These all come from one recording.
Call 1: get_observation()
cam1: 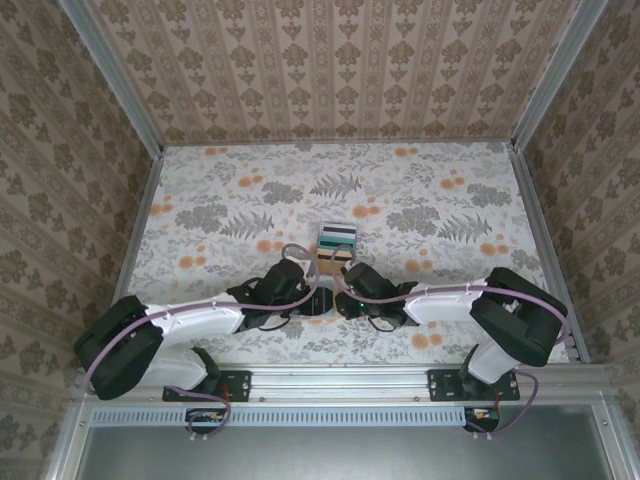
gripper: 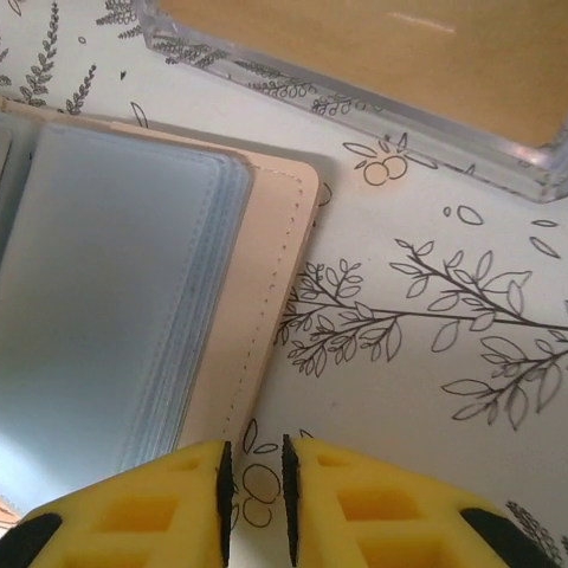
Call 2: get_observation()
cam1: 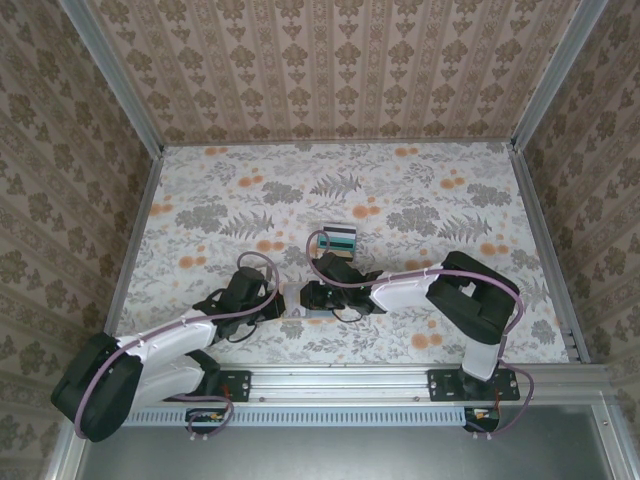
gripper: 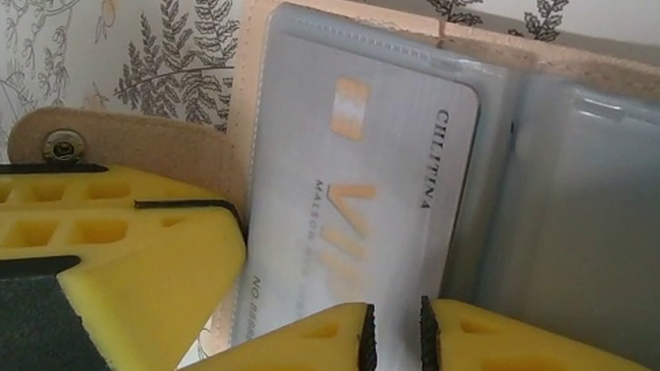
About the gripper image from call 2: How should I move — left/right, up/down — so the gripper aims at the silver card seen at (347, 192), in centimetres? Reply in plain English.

Move 1.0 cm to the left and 1.5 cm up.

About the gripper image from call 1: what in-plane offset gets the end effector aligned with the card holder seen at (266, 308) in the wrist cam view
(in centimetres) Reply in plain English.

About 0.2 cm to the right and 2.7 cm up.

